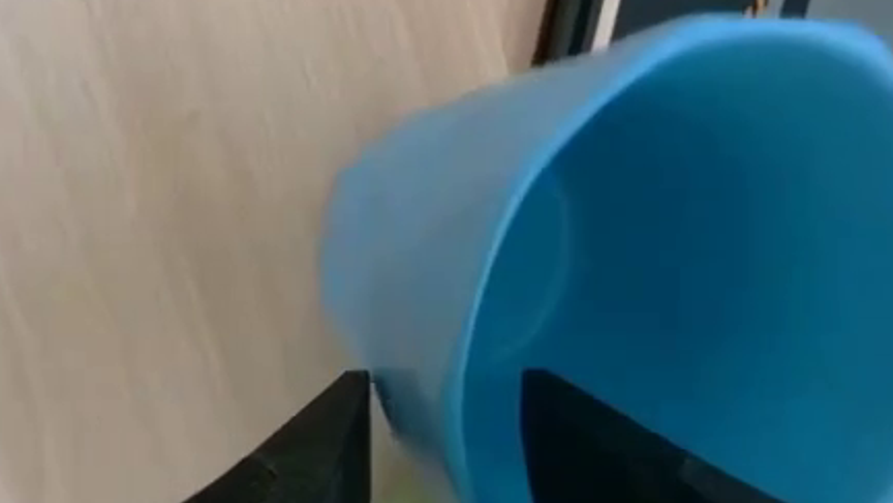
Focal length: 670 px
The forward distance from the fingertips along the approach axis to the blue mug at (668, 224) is 41 mm.
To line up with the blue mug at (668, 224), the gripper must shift right.
